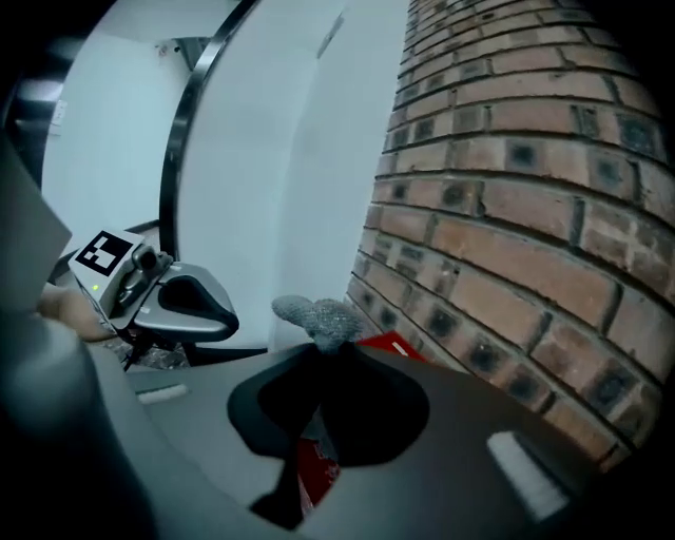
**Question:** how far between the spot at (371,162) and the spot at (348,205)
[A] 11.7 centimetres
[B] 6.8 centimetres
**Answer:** A

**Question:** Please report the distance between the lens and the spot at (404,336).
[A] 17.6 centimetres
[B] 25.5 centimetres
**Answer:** B

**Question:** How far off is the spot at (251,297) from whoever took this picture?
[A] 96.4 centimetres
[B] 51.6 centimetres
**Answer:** B

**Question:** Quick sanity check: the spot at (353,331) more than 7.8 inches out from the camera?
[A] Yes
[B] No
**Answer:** B

